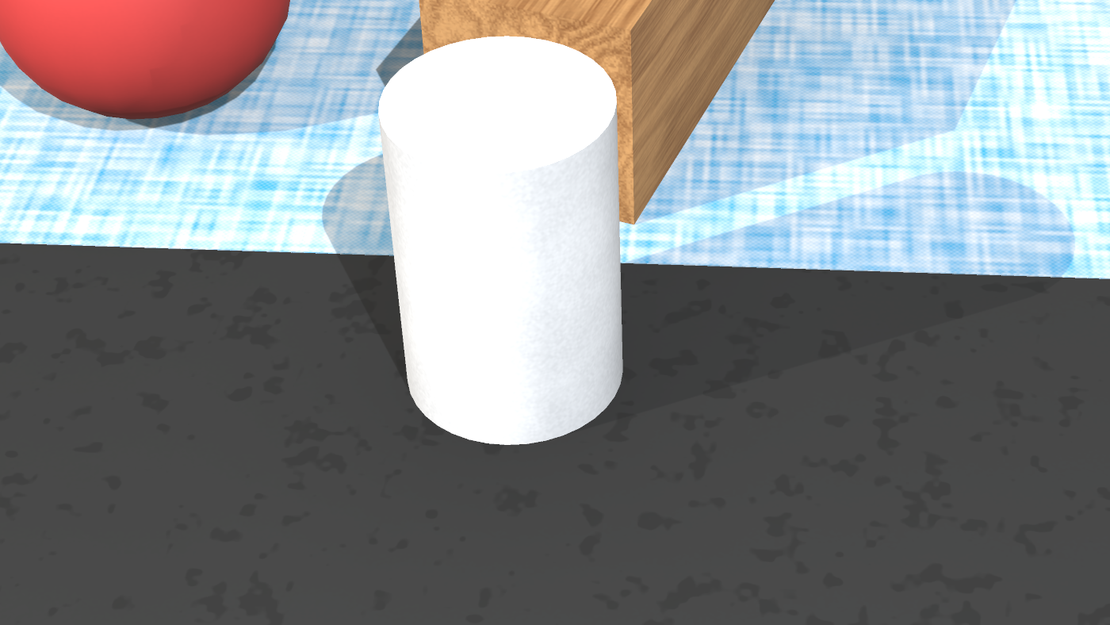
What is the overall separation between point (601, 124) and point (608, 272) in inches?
1.15

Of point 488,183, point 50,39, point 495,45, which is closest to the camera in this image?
point 488,183

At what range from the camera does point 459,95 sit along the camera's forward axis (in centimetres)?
35.2

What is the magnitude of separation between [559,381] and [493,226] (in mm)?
36

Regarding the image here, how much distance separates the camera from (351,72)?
18.18 inches

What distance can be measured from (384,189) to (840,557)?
0.424 ft

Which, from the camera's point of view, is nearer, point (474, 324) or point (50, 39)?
point (474, 324)

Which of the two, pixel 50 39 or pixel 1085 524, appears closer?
pixel 1085 524

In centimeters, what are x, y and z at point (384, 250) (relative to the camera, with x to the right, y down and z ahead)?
(-3.2, -1.2, 41.5)

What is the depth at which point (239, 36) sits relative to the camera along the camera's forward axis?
42.7cm

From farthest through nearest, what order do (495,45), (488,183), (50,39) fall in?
1. (50,39)
2. (495,45)
3. (488,183)

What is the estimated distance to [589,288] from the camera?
1.176 ft

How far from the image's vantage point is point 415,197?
13.60 inches

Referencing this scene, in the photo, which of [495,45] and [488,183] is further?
[495,45]

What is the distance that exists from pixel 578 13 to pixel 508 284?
0.221 feet

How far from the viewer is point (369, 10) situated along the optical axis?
480 mm

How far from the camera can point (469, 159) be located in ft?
1.11

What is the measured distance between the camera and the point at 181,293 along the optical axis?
1.339 ft

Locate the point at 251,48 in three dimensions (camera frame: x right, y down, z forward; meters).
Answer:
(-0.060, -0.052, 0.433)

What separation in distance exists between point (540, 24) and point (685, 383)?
71 mm

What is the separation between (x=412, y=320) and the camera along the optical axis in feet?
1.20

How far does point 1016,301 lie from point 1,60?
223mm

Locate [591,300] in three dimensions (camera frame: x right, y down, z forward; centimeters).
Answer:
(0.6, -0.2, 36.1)
